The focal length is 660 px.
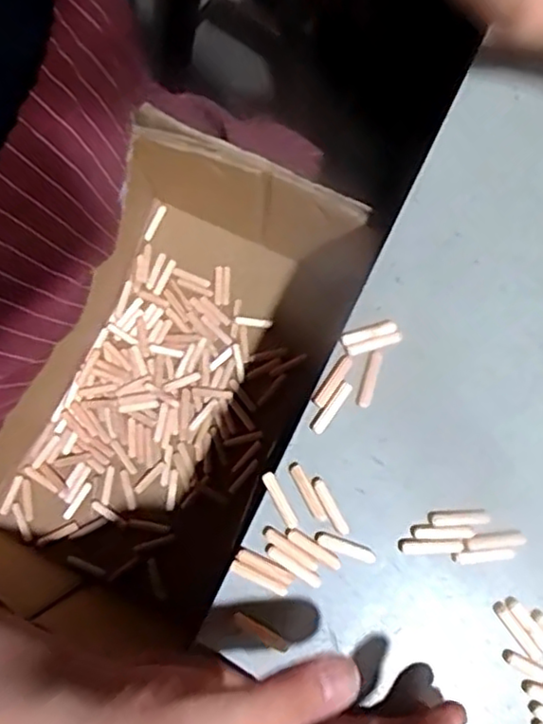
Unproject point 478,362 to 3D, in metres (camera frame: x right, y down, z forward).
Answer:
(0.107, 0.000, 0.339)

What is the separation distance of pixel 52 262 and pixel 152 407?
0.185 meters

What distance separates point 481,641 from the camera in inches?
12.33

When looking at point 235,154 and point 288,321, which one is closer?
point 235,154

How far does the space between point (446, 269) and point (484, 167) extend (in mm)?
65

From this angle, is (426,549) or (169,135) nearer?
(426,549)

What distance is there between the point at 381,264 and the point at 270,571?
16.8 centimetres

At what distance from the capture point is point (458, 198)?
358mm

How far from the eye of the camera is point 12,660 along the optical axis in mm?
310

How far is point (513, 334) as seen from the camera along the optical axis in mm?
343

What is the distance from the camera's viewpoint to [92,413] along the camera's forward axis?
0.483m

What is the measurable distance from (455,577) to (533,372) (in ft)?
0.365

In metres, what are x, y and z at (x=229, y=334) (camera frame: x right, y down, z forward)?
(-0.032, -0.021, 0.499)

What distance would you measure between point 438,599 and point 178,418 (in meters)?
0.233

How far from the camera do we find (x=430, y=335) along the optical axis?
343mm

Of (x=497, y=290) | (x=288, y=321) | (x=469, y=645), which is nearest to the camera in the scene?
(x=469, y=645)

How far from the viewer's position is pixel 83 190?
1.024ft

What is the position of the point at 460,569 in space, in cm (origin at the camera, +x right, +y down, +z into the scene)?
(9.3, 10.2, 31.9)

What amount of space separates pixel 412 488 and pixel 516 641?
8.6 cm

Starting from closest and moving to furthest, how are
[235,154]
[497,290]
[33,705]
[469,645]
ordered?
1. [33,705]
2. [469,645]
3. [497,290]
4. [235,154]

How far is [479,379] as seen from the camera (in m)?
0.337

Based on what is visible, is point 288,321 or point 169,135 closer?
point 169,135

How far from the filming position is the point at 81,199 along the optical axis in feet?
1.027
